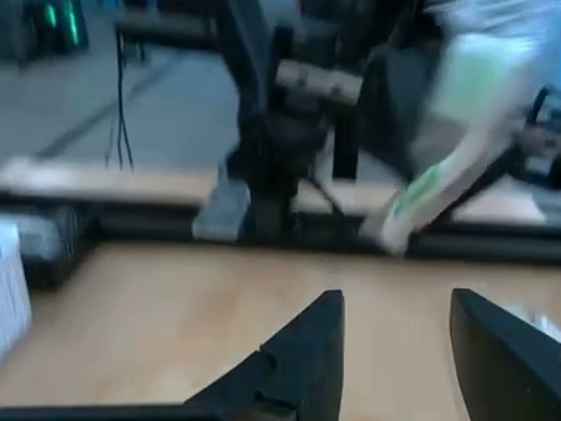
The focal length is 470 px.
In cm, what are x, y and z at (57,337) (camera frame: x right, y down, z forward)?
(-18.3, 10.6, 41.8)

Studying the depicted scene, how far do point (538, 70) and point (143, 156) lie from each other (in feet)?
8.475

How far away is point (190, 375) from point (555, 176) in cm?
30.0

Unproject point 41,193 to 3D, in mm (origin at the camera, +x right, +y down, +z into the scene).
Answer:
(-255, -18, 554)

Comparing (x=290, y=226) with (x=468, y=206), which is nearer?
(x=290, y=226)

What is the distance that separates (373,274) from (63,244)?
298 millimetres

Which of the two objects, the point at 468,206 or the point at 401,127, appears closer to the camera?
the point at 401,127

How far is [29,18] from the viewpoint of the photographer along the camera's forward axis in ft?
12.964

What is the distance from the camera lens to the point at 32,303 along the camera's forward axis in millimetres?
454

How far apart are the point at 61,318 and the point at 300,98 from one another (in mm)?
300

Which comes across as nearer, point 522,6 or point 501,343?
point 501,343

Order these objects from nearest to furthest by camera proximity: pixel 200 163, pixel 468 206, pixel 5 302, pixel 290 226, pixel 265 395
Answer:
pixel 265 395
pixel 5 302
pixel 290 226
pixel 468 206
pixel 200 163

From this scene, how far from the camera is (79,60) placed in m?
4.273

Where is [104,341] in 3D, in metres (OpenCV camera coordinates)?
(-0.144, 0.110, 0.414)

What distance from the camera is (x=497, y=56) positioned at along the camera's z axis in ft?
0.702

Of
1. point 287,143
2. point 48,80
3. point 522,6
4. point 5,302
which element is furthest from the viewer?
point 48,80

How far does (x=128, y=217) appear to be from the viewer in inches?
21.72

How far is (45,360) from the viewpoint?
0.397 m

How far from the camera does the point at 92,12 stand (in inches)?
184.43

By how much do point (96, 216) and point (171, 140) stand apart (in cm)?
237.7

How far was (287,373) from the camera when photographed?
0.067 meters

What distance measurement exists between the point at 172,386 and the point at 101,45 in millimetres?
4867

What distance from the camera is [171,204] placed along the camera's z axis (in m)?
0.566
